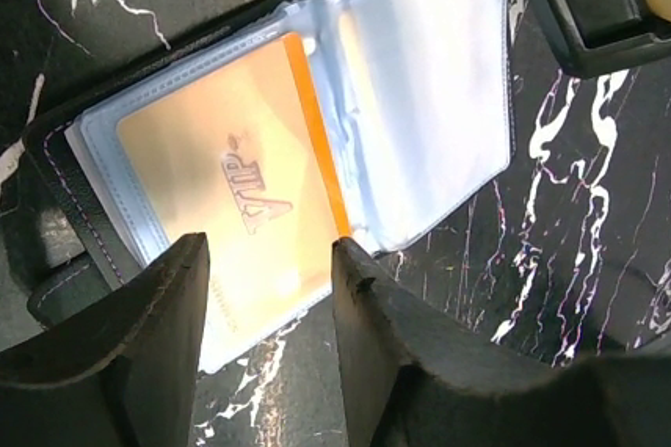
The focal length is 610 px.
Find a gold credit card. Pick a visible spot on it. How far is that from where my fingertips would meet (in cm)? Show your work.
Where the fingertips would meet: at (267, 248), depth ≈ 14.9 cm
Gold credit card: at (229, 154), depth ≈ 16.3 cm
Ahead = object depth - fingertip depth = 16.3 - 14.9 = 1.4 cm
Right of the fingertips ≈ -1.0 cm
Down from the fingertips ≈ -2.3 cm
Distance = √(ahead² + right² + down²) = √(1.4² + (-1.0)² + (-2.3)²) = 2.9 cm
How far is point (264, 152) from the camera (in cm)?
16.8
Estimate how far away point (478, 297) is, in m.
0.275
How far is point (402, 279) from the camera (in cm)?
24.0
